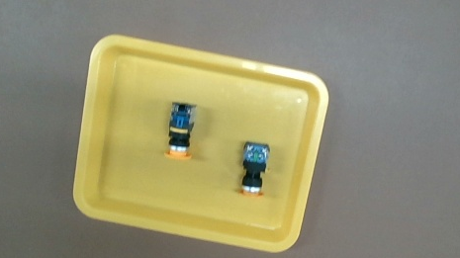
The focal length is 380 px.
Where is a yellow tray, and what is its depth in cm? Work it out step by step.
Location: (128, 184)
Opposite edges: (82, 122), (312, 166)
Size in pixels = √((312 - 82)² + (166 - 122)²) = 234 px
Actual size ≈ 33.1 cm
Depth = focal length · actual size / size in pixels = 380 · 33.1 / 234 = 53.8 cm
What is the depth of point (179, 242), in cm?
58.6
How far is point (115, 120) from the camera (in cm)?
56.2
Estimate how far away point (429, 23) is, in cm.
53.7
